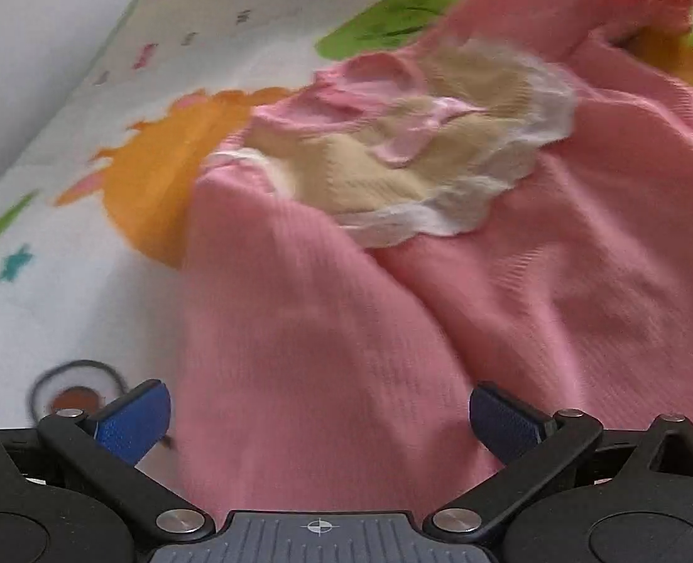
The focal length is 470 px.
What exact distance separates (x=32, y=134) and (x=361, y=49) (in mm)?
692

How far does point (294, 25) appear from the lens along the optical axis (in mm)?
476

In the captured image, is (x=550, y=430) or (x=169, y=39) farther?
(x=169, y=39)

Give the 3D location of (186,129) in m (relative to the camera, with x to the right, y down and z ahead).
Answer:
(-0.140, -0.133, 0.382)

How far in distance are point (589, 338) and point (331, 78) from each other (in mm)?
262

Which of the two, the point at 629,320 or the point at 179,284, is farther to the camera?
the point at 179,284

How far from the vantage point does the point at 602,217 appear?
0.666 ft

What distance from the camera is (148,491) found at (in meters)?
0.068

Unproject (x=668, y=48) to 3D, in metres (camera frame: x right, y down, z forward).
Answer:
(0.252, -0.176, 0.266)

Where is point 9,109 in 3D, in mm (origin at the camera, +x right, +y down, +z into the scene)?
(-619, -316, 659)

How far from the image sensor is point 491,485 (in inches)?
2.84

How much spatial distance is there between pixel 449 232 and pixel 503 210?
0.031 m

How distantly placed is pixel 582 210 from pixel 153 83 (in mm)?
594

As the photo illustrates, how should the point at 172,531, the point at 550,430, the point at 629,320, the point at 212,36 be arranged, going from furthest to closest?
the point at 212,36 → the point at 629,320 → the point at 550,430 → the point at 172,531

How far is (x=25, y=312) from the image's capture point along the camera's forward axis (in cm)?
29.7

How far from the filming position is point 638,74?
0.254 metres

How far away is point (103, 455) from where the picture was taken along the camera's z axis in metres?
0.076

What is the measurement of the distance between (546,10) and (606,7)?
0.053 metres

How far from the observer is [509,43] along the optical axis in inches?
11.95

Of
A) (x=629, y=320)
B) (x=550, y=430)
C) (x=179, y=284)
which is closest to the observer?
(x=550, y=430)

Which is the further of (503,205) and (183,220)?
(183,220)

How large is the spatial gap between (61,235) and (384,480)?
0.334 meters

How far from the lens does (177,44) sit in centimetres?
62.3
